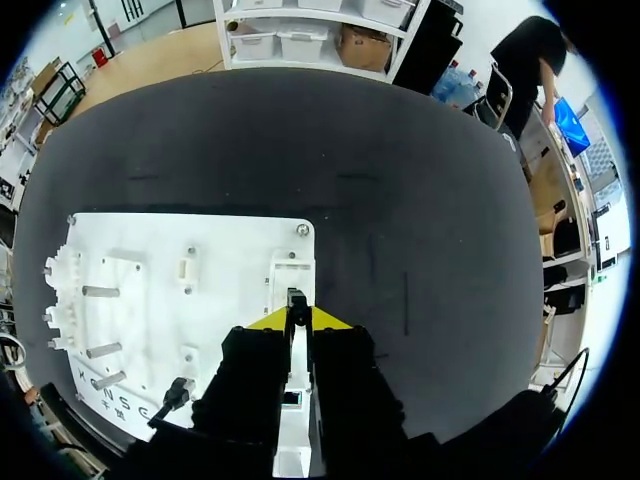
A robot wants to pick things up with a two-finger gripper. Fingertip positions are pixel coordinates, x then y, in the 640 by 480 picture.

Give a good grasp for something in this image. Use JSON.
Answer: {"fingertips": [[170, 269], [206, 272]]}

